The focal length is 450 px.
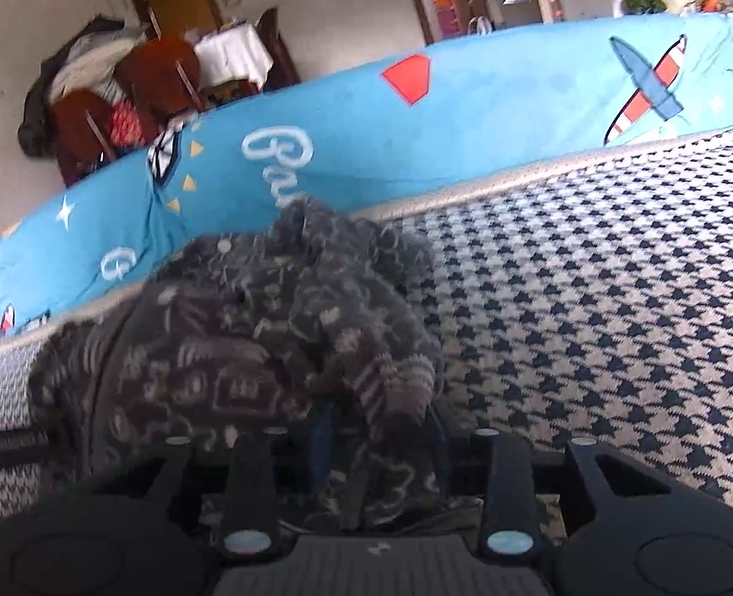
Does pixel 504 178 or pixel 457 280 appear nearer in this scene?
pixel 457 280

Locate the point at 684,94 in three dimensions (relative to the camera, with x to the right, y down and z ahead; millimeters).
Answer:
(410, -267, 427)

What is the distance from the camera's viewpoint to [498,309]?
1.107 feet

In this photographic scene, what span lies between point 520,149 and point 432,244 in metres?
0.18

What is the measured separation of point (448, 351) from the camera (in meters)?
0.32

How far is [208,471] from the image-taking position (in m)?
0.08

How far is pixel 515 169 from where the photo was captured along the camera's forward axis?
1.597 feet

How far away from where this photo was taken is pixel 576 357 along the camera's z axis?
27.8 cm

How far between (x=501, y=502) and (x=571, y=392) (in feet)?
0.73

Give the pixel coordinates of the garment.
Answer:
[254, 346]

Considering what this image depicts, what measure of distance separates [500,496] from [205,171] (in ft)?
1.78

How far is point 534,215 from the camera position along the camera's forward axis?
416mm

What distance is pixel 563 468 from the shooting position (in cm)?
8.0

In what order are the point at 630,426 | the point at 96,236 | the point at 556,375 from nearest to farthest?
the point at 630,426 < the point at 556,375 < the point at 96,236

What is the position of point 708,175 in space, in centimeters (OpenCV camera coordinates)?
(37.4, -13.7, 37.0)

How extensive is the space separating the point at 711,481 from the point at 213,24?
4.54m

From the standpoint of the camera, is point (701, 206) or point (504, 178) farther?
point (504, 178)

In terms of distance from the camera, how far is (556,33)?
1.435 ft
